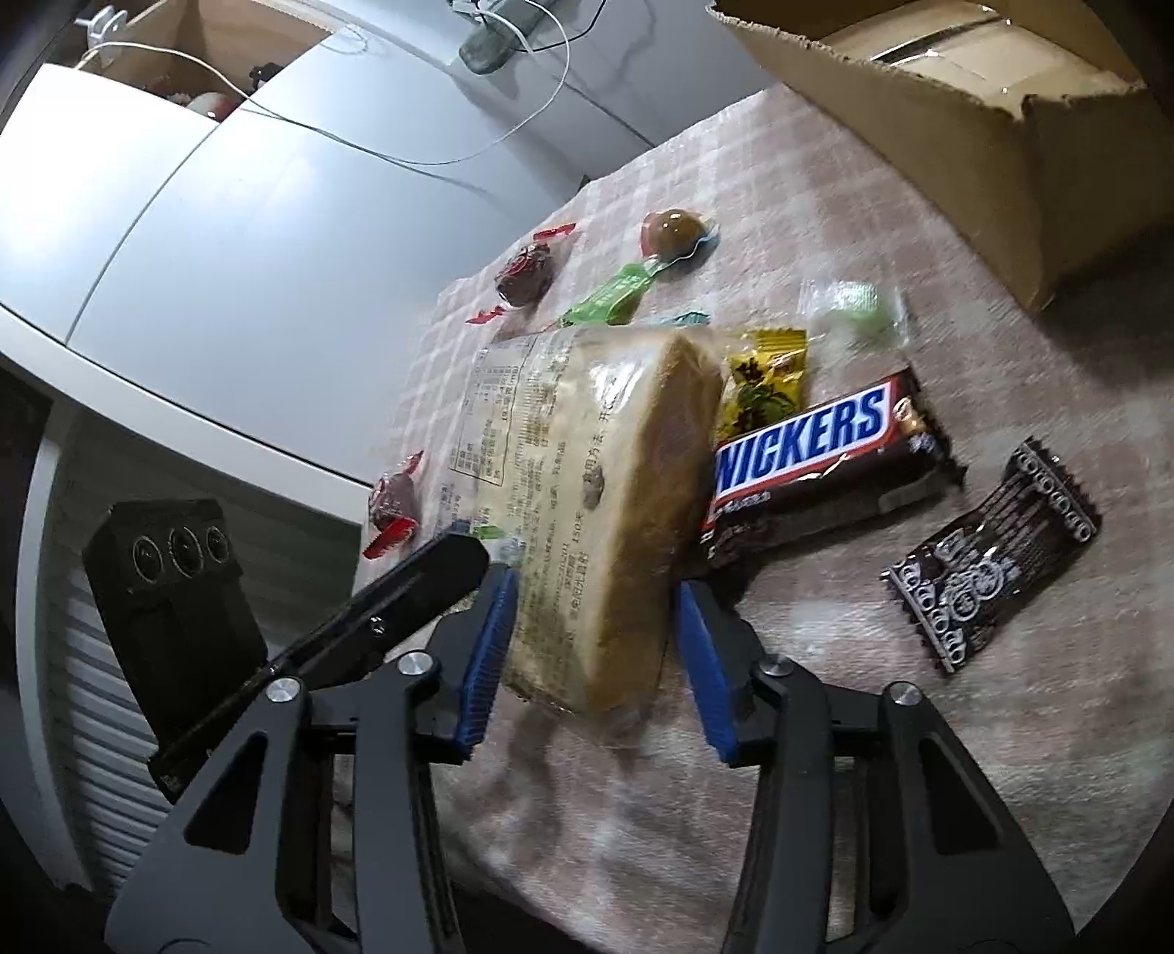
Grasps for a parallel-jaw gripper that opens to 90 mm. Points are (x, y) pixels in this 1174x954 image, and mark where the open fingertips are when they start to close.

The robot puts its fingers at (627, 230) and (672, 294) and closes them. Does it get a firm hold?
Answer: No

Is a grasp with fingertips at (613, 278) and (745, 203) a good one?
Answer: Yes

